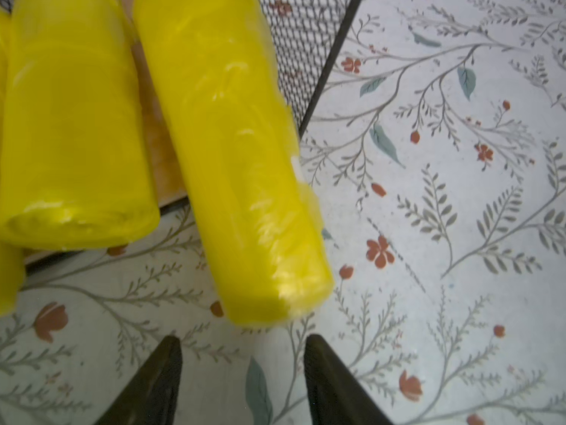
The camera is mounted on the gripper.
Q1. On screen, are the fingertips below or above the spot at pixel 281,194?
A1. Below

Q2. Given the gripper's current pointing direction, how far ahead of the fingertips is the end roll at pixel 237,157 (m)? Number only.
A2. 0.020

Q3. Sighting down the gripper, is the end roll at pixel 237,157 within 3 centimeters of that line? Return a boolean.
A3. False

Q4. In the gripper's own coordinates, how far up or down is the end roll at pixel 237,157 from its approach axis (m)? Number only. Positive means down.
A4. -0.063

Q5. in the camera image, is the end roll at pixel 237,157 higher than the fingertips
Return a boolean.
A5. True

